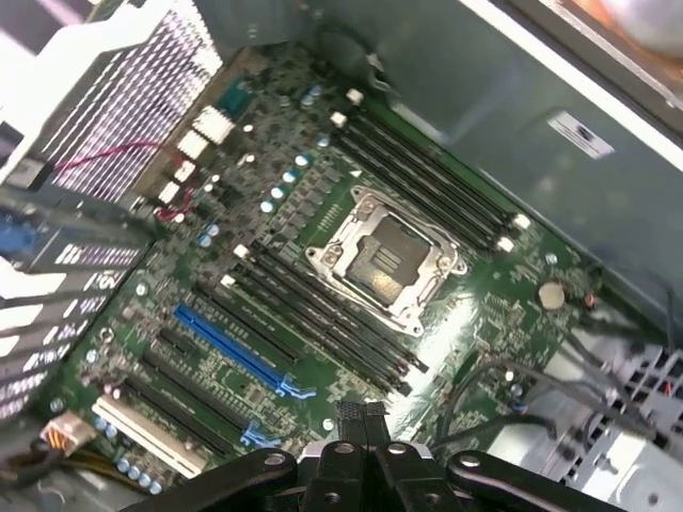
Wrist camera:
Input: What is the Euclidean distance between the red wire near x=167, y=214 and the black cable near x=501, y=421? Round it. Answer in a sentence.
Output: The estimated distance from the black cable near x=501, y=421 to the red wire near x=167, y=214 is 28 centimetres.
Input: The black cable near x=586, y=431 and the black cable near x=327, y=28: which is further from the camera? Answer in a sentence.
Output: Of the black cable near x=586, y=431 and the black cable near x=327, y=28, the one with the larger depth is the black cable near x=586, y=431.
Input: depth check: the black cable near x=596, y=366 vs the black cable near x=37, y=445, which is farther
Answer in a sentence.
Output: Comparing how far the black cable near x=596, y=366 and the black cable near x=37, y=445 are from the camera, the farther is the black cable near x=596, y=366.
